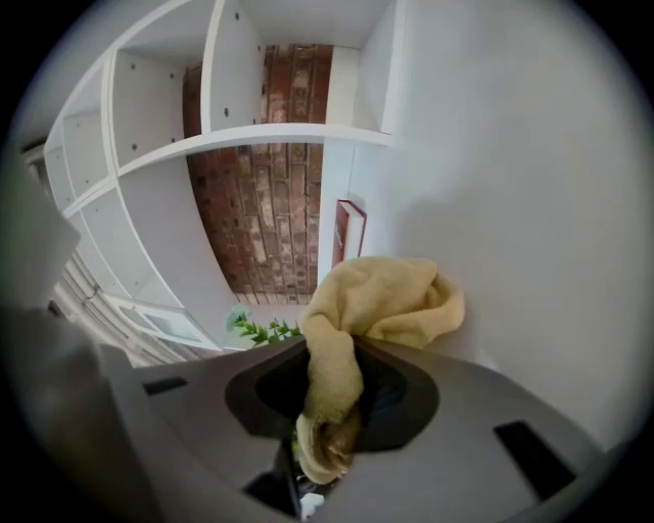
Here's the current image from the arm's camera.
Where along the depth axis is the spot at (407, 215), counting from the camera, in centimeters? 15.9 centimeters
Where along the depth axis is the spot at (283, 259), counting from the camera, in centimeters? 67.3 centimeters
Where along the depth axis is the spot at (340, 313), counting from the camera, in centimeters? 10.0 centimeters
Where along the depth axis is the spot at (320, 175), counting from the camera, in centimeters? 47.1 centimeters
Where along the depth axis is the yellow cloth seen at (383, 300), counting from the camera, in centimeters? 10.1 centimeters
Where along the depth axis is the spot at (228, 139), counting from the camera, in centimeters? 15.7 centimeters
